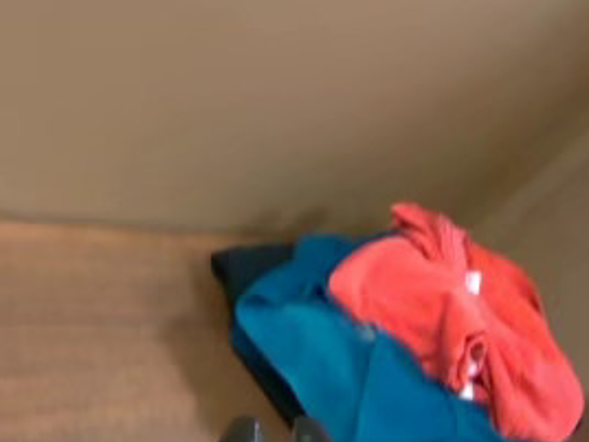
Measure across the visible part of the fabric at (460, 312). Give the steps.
Real size ≈ 20.1 cm
Opposite edges: (372, 242), (582, 408)
Apparent size = √((582 - 372)² + (408 - 242)²) = 268 px
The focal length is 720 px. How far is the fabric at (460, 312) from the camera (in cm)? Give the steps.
Depth = focal length × real size / apparent size = 720 × 20.1 / 268 = 54.0 cm
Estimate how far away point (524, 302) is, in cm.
60.6
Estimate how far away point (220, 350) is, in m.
0.55
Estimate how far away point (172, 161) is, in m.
0.56
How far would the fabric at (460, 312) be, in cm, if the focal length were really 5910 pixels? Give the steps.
Depth = focal length × real size / apparent size = 5910 × 20.1 / 268 = 443.3 cm
